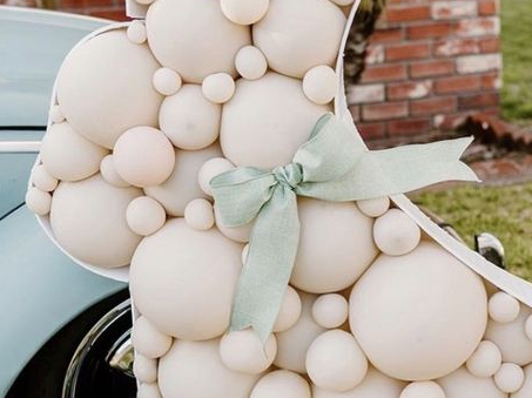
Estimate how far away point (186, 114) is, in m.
1.662
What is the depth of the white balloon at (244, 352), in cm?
168.5
